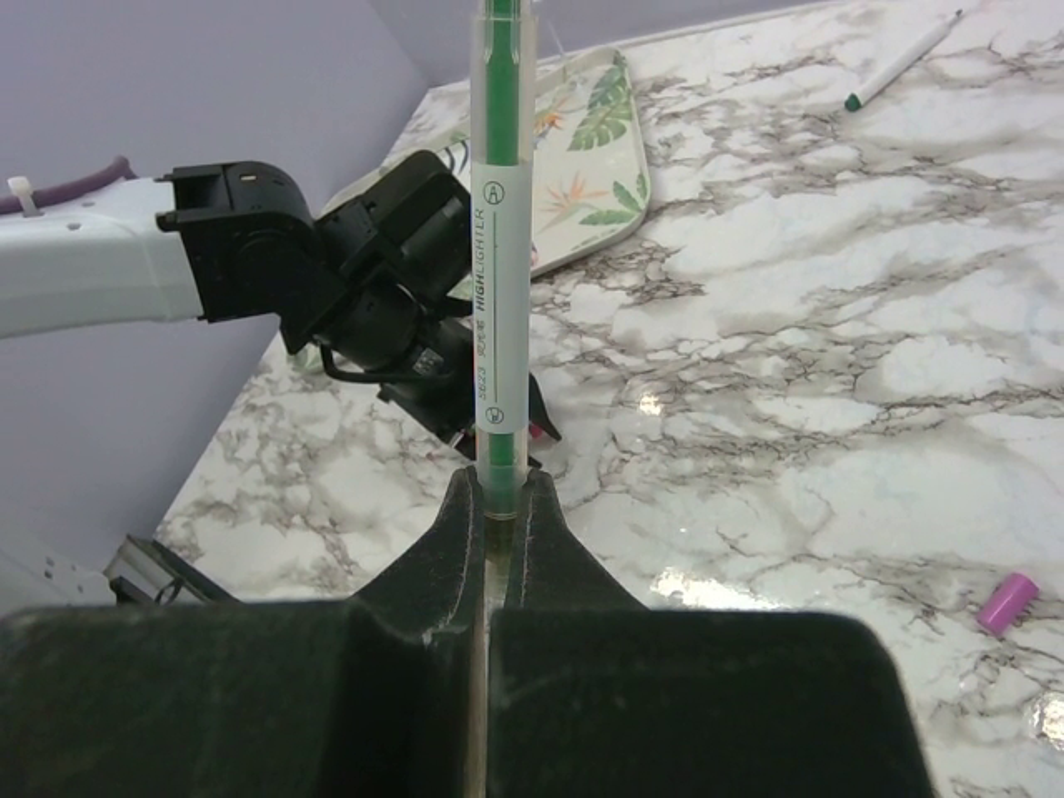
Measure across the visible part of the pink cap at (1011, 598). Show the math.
Actual size ≈ 3.2 cm
Edge pixels: (984, 628), (1029, 579)
Apparent size = sqrt((1029 - 984)^2 + (628 - 579)^2) = 67 px
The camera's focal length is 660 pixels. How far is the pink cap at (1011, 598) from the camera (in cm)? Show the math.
Depth = focal length * actual size / apparent size = 660 * 3.2 / 67 = 31.5 cm
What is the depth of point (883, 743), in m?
0.030
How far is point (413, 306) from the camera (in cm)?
38.5
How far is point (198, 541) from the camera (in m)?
0.692
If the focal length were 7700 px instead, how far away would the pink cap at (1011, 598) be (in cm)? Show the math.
Depth = focal length * actual size / apparent size = 7700 * 3.2 / 67 = 367.8 cm
